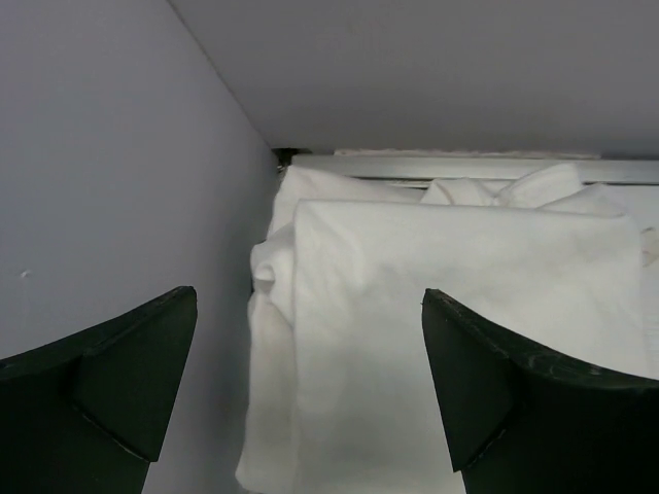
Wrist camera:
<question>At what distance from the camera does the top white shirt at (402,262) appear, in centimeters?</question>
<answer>About 26.0cm.</answer>
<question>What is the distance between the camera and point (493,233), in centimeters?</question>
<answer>About 25.2cm.</answer>
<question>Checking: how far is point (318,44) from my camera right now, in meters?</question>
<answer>About 0.247m.</answer>
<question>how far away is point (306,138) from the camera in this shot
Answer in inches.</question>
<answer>About 14.3in.</answer>
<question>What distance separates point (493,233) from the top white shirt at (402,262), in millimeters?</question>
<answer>About 60mm.</answer>
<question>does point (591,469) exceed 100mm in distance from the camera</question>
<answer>No.</answer>
